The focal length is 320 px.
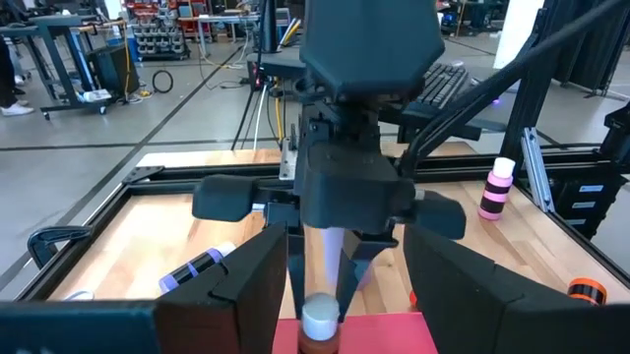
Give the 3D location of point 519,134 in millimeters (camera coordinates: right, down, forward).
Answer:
(360, -82, 566)

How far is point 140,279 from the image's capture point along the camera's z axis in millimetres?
419

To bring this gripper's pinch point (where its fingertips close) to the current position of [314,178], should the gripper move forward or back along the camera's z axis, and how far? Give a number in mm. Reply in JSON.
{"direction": "forward", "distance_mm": 46}

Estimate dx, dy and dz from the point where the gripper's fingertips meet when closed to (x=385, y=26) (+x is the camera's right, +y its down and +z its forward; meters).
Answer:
(0.020, -0.087, 0.031)

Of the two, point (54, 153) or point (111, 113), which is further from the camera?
point (111, 113)

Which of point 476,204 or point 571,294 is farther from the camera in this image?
point 476,204

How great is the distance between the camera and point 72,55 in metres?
3.357

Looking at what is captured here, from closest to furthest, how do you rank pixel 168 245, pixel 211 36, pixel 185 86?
pixel 168 245, pixel 185 86, pixel 211 36

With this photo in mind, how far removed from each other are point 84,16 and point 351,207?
4260mm

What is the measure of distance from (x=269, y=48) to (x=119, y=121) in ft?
9.652

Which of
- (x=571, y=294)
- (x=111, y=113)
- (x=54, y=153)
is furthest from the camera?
(x=111, y=113)

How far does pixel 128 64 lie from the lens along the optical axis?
3816 mm

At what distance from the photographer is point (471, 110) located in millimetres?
547

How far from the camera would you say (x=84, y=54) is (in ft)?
11.222

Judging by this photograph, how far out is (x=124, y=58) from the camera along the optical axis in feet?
12.313

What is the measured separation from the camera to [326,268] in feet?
1.335

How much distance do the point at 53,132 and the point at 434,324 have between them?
4018 millimetres

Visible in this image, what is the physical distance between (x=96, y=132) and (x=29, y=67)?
1815 mm

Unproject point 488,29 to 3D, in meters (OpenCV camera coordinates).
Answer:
(2.668, -2.346, 4.932)

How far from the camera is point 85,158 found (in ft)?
8.549

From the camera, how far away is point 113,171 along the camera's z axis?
2.421m

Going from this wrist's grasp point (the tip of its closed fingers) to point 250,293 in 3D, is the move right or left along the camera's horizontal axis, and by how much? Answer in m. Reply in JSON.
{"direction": "left", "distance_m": 0.024}

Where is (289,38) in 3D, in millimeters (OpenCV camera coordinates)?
(-97, -491, 1105)

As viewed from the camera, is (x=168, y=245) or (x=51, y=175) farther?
(x=51, y=175)

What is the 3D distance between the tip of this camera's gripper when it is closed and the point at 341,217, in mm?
49

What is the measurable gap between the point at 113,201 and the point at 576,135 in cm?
348.7

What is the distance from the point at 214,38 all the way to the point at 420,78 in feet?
19.074
